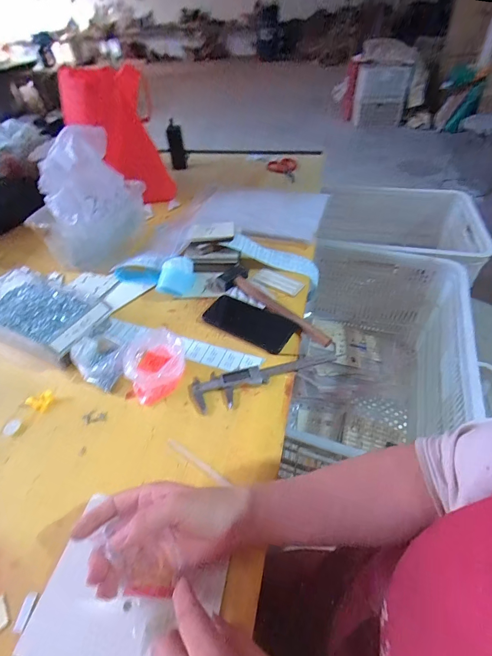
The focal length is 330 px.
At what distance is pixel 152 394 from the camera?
19.24 inches

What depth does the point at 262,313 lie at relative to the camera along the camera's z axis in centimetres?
61.7

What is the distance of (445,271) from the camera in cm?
89.5

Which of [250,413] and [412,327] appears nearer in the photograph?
[250,413]

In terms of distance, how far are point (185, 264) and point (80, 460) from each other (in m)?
0.383

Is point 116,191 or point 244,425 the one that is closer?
point 244,425

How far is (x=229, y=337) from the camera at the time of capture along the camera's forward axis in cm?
57.0

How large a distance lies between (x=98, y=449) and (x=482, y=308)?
1.820 meters

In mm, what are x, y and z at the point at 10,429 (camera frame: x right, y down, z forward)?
(-339, 145, 472)

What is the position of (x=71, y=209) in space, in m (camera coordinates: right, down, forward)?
(-0.363, -0.247, 0.684)

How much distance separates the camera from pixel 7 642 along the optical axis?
31.2cm

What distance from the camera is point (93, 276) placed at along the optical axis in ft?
2.388

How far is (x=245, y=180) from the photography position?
1.255 meters

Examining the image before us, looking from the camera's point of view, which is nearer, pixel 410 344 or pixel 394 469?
pixel 394 469

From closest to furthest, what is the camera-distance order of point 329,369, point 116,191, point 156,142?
point 116,191 → point 329,369 → point 156,142

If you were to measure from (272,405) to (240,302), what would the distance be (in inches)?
8.89

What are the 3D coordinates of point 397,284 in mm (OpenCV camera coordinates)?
(453, -131, 985)

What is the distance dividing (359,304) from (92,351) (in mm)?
832

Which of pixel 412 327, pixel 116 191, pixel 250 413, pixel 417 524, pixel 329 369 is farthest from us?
pixel 412 327

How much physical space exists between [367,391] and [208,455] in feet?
2.045

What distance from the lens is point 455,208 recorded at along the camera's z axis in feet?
4.090

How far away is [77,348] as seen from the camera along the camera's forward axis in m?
0.522

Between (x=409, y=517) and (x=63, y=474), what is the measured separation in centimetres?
40.6
